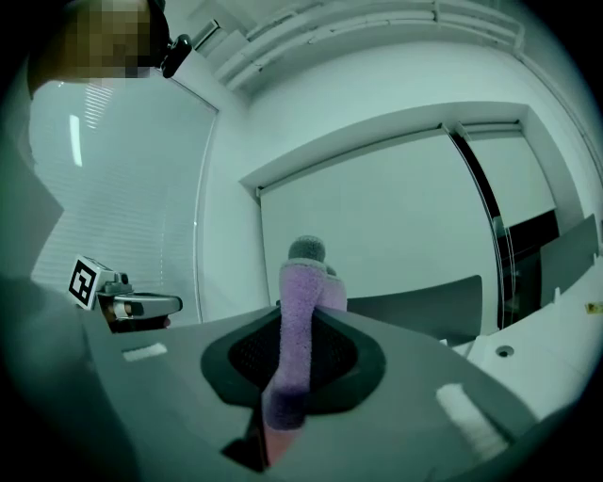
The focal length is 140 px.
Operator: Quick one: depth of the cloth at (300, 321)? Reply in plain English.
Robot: The image puts the cloth at (300, 321) at a depth of 89 millimeters.
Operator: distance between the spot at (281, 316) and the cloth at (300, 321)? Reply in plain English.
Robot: Taking depth into account, the spot at (281, 316) and the cloth at (300, 321) are 14 millimeters apart.
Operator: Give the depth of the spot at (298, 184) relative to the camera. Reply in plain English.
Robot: The estimated depth of the spot at (298, 184) from the camera is 882 millimeters.
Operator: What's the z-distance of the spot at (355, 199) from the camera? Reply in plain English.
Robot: The estimated depth of the spot at (355, 199) from the camera is 698 millimeters.
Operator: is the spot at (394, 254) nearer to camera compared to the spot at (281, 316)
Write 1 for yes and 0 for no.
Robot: 0
